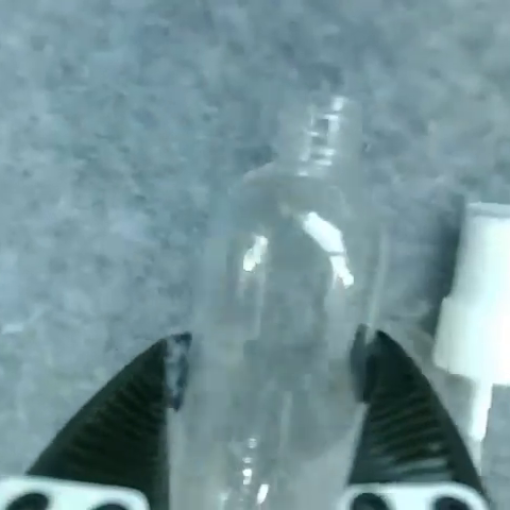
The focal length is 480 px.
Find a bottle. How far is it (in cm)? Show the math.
Position in the image: (264, 429)
Edges: (197, 294), (374, 319)
Size in pixels = sqrt((374 - 197)^2 + (319 - 294)^2) = 179 px
True size: about 4.9 cm
Depth = focal length * true size / size in pixels = 480 * 4.9 / 179 = 13.1 cm
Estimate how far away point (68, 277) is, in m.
0.135
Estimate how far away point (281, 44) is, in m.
0.122
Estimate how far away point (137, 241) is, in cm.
13.2
